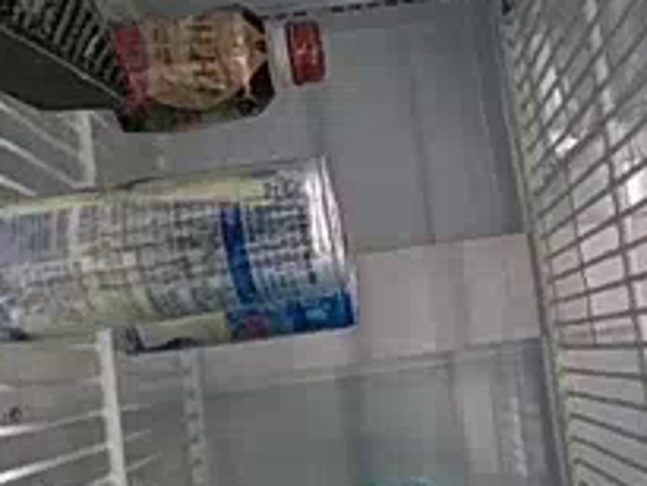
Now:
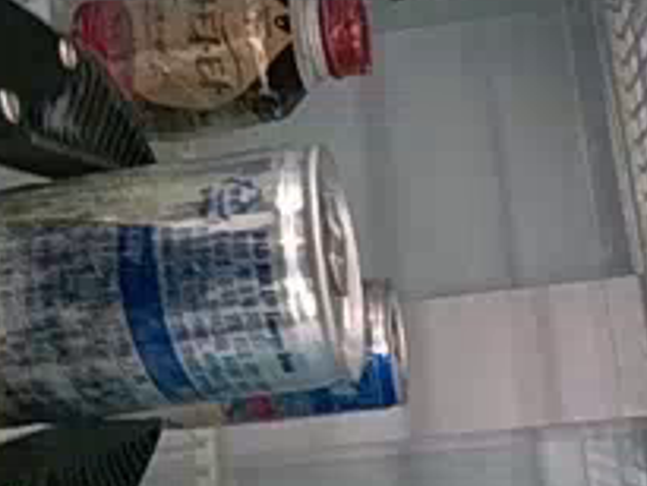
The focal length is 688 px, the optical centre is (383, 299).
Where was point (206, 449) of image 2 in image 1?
[191, 377]
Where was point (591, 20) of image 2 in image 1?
[490, 31]
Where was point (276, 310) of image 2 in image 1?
[309, 249]
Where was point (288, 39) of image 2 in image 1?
[265, 57]
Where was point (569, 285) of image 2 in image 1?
[474, 241]
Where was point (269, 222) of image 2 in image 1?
[305, 201]
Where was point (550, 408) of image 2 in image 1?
[460, 331]
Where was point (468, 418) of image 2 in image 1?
[399, 345]
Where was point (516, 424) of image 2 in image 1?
[434, 346]
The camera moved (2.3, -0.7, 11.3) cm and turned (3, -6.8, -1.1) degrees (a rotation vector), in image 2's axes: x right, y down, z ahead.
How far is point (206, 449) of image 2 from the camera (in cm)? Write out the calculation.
In image 1: (191, 377)
Lens distortion: small
Corrected for the turn = (191, 377) rotated by (-3, 6.8, 1.1) degrees = (274, 408)
Shift in x = 274 - 206 = 68 px
Pixels from centre = 274 - 383 = -109 px
Depth = (focal length * move right - pixels from centre * move ahead) / shift = (688 * 2.3 - (-109) * 11.3) / 68 = (1582.4 - (-1231.7)) / 68 = 2814.1 / 68 = 41.4 cm
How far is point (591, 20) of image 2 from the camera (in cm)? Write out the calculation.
In image 1: (490, 31)
Lens distortion: small
Corrected for the turn = (490, 31) rotated by (-3, 6.8, 1.1) degrees = (578, 68)
Shift in y = 68 - 20 = 48 px
Pixels from centre = 68 - 299 = -231 px
Depth = (focal length * move down - pixels from centre * move ahead) / shift = (688 * (-0.7) - (-231) * 11.3) / 48 = (-481.6 - (-2610.3)) / 48 = 2128.7 / 48 = 44.3 cm
